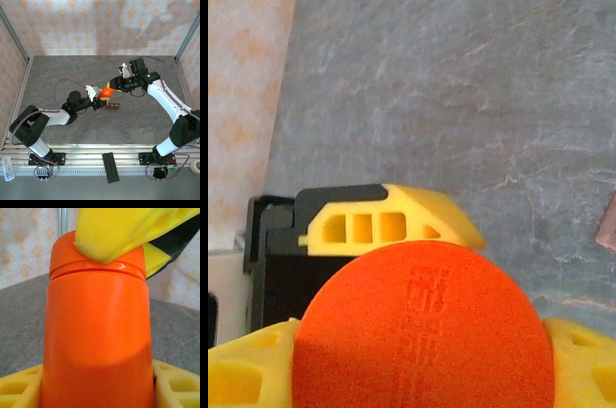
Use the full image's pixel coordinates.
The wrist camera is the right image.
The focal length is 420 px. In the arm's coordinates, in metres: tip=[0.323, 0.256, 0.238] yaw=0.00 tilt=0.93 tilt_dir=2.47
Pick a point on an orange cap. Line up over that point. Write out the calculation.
Orange cap: at (423, 344)
Going straight down, the gripper lands at: (432, 343)
Offset right in the image ≈ 0.014 m, after correcting for the viewing angle (in raw pixels, the point is left of the landing spot)
Offset up in the image ≈ 0.006 m
Image right, in the arm's axes = (cos(yaw), sin(yaw)) = (cos(0.00), sin(0.00)) = (1.000, 0.000)
Image up, in the arm's axes = (-sin(yaw), cos(yaw)) = (0.000, 1.000)
Move = offset right × image right + offset up × image up = 0.014 × (1.000, 0.000) + 0.006 × (0.000, 1.000) = (0.014, 0.006) m
New position = tip + move = (0.323, 0.256) + (0.014, 0.006) = (0.337, 0.262) m
Length of the move = √(0.014² + 0.006²) = 0.015 m
Lined up already (within 0.02 m)? 0.015 < 0.02, so yes
